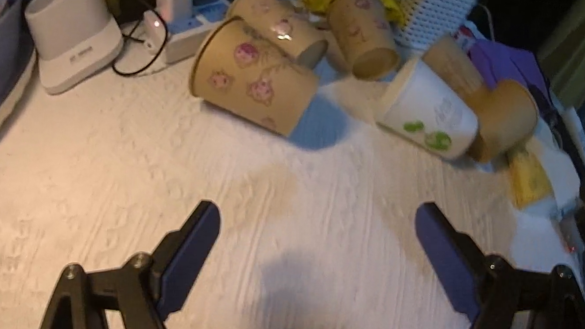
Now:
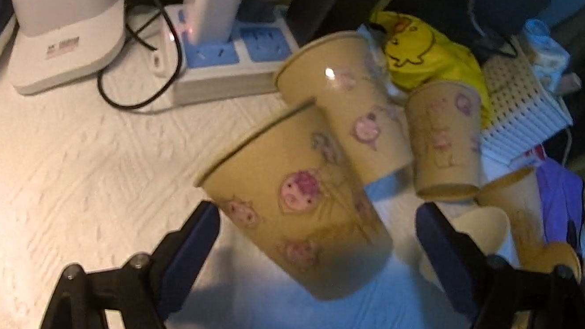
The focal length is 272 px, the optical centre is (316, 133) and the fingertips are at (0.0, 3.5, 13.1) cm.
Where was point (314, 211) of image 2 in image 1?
[258, 60]
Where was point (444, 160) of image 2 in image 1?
[358, 40]
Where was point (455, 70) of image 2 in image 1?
out of view
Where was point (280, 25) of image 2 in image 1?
[222, 1]
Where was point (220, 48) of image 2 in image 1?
[188, 21]
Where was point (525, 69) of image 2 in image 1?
out of view
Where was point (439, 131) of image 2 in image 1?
[350, 25]
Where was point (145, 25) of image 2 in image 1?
[133, 30]
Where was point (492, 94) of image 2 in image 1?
[401, 0]
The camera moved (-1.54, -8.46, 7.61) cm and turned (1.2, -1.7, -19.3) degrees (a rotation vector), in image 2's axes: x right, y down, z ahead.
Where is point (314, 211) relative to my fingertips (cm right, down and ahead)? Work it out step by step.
Same point in image 1: (258, 60)
Lens distortion: small
Without the rotation = (258, 60) rotated by (-1.2, 1.7, 19.3) degrees = (293, 53)
Disparity in y = 53 − 211 = -158 px
Pixels from centre = 53 − 133 = -80 px
Depth = (focal length × move down − pixels from centre × move ahead) ÷ disparity = (272 × (-8.46) − (-80) × 7.61) ÷ (-158) = (-2301.12 − (-608.8)) ÷ (-158) = -1692.32 ÷ (-158) = 10.7 cm
Right of the camera = (x − centre x) × depth ÷ focal length = (314 − 316) × 10.7 ÷ 272 = -0.1 cm
Down from the camera = (y − centre y) × depth ÷ focal length = (211 − 133) × 10.7 ÷ 272 = 3.1 cm
Offset = (right, down, depth) − fingertips = (-0.1, 3.1, 10.7) − (0.0, 3.5, 13.1) = (-0.1, -0.4, -2.4) cm
Between the fingers? yes
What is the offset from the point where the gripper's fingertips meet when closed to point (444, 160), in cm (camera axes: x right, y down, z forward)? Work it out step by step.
Same point in image 1: (358, 40)
Lens distortion: too large to triangulate
Depth by eye ≈ 17.7 cm
Right of the camera ≈ 9.1 cm
Down from the camera ≈ 1.9 cm
Offset = (right, down, depth) − fingertips = (9.1, 1.9, 17.7) − (0.0, 3.5, 13.1) = (9.1, -1.6, 4.6) cm
Between the fingers? no
